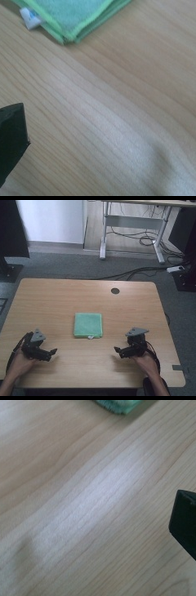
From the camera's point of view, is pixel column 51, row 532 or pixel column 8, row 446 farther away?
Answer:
Pixel column 8, row 446
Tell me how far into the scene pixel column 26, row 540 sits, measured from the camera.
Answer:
11.6 cm
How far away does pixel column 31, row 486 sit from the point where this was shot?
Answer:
13.4 cm
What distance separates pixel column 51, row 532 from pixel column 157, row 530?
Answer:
7.4 cm
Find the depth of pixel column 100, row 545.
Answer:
12.1 cm
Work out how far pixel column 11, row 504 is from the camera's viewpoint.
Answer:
12.6 cm
